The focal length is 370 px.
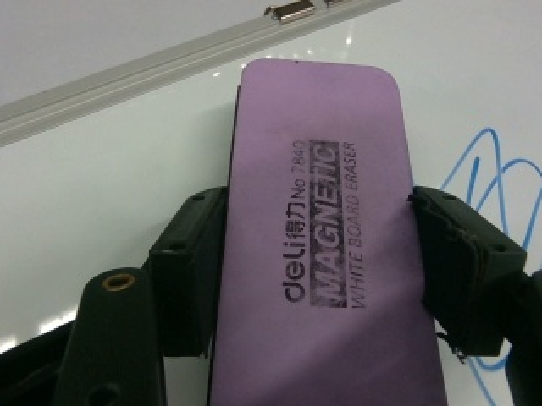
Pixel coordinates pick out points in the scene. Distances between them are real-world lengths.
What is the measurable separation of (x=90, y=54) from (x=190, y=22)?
47 millimetres

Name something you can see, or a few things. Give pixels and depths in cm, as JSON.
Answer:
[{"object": "purple eraser", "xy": [319, 220], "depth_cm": 8.6}, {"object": "whiteboard", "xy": [53, 203], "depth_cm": 12.6}]

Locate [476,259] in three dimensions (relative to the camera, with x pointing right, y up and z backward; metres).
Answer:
(0.037, -0.010, -0.064)

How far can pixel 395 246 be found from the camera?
0.275 ft

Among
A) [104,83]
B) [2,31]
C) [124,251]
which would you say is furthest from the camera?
[2,31]

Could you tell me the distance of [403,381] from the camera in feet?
0.24

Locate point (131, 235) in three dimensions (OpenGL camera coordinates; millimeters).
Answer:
(-46, -11, -122)

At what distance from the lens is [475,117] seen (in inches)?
5.78

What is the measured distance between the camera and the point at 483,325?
0.07 meters

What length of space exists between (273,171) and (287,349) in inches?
1.61

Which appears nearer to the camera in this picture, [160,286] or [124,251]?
[160,286]

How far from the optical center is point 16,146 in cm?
13.6

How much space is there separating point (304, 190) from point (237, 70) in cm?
8.7

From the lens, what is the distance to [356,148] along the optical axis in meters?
0.09

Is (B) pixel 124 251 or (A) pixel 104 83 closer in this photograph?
(B) pixel 124 251

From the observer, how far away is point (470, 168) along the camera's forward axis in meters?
0.14

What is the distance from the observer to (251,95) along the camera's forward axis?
0.10 meters

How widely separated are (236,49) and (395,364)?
5.39 inches
